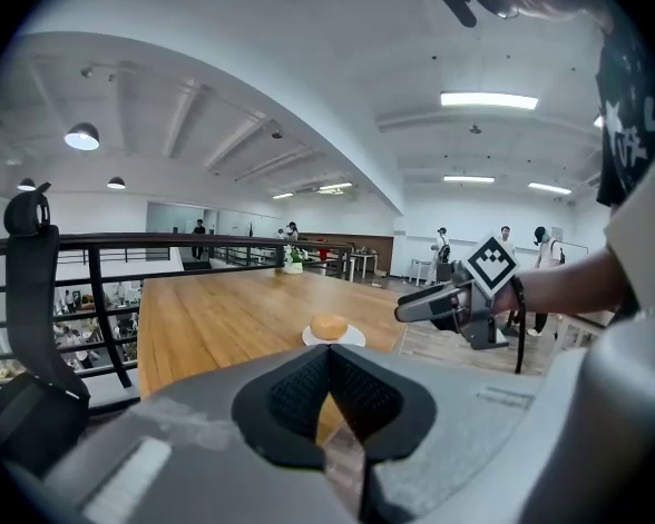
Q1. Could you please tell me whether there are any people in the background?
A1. Yes, there are.

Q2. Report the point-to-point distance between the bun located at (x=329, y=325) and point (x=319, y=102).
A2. 7.1 feet

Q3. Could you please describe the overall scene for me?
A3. This is a wide, bright indoor space with white walls, ceiling lights and black railings beside a wooden table. A dark gripper is in the foreground, and a person's arm reaches in from the right with a device bearing a black-and-white checkered marker. An office chair stands on the left, and more people and furniture are further back.

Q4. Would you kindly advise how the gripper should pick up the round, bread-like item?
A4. Close the jaws gently around its sides, using only light force so it isn't squashed.

